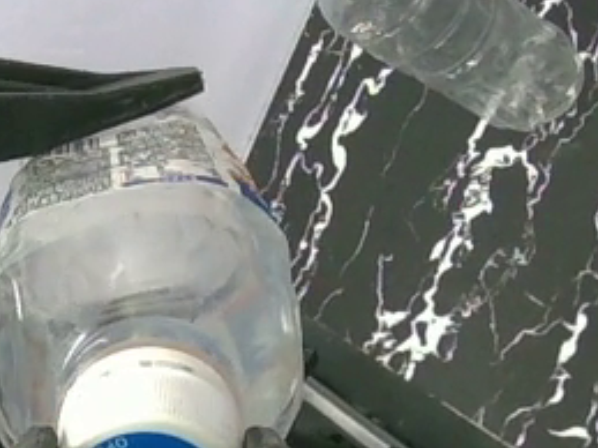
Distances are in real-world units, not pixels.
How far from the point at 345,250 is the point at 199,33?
0.821 ft

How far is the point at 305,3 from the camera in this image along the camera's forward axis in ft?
2.58

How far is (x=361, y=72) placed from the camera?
70.8cm

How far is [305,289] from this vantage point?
68.5 cm

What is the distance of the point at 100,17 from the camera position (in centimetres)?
73.3

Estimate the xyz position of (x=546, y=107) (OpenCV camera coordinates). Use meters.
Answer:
(0.141, -0.066, 0.563)

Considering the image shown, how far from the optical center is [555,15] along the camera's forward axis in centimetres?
59.9

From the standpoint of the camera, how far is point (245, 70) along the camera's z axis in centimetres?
82.5

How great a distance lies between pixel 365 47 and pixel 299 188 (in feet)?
0.77

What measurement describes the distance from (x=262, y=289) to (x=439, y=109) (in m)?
0.49

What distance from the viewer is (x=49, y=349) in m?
0.16

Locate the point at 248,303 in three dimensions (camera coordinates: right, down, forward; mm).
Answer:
(-10, 15, 168)

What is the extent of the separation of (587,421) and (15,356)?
16.08 inches

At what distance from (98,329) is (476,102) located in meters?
0.43

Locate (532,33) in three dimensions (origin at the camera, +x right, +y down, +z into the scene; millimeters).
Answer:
(125, -102, 534)

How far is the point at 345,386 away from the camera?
0.63 m

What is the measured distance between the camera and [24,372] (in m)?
0.16

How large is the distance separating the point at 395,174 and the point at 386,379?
0.473 ft
